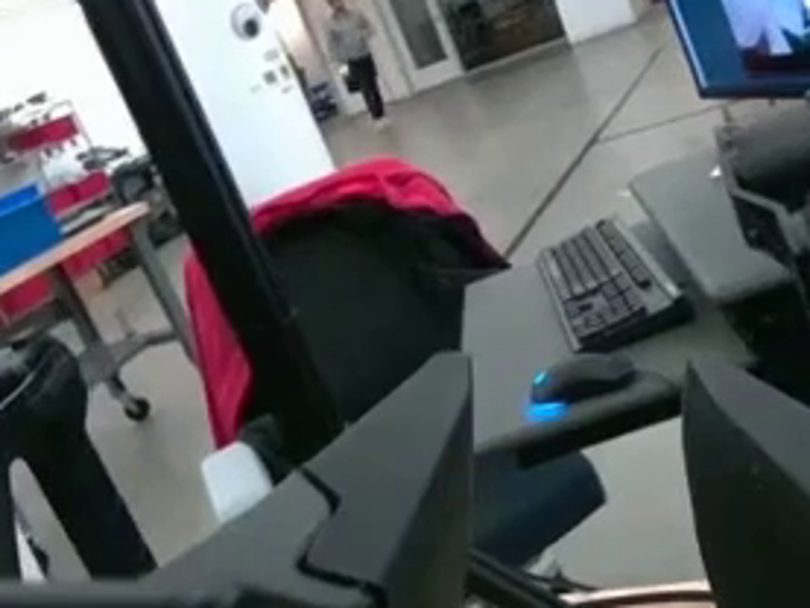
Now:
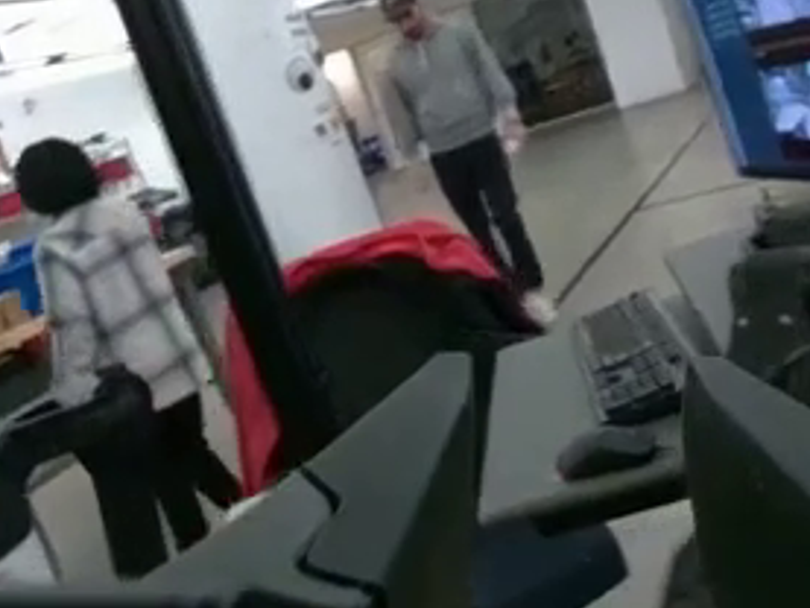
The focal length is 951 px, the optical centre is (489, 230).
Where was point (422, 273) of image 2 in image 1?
[384, 213]
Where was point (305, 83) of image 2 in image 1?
[252, 30]
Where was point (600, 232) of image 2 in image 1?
[559, 167]
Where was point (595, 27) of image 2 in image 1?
out of view
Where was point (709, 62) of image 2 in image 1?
out of view
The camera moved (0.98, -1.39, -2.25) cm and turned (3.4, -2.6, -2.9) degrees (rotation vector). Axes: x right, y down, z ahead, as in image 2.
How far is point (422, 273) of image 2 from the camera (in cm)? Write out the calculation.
Same point in image 1: (384, 213)
Lens distortion: small
Without the rotation = (384, 213) rotated by (-3.4, 2.6, 2.9) degrees = (427, 265)
Parallax in y = 265 - 273 = -8 px, too small to triangulate
Depth ≈ 186.2 cm
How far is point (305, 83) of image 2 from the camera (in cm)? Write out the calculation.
Same point in image 1: (252, 30)
Lens distortion: small
Without the rotation = (252, 30) rotated by (-3.4, 2.6, 2.9) degrees = (308, 80)
Parallax in x = 308 - 305 = 3 px, too small to triangulate
Depth ≈ 464.6 cm
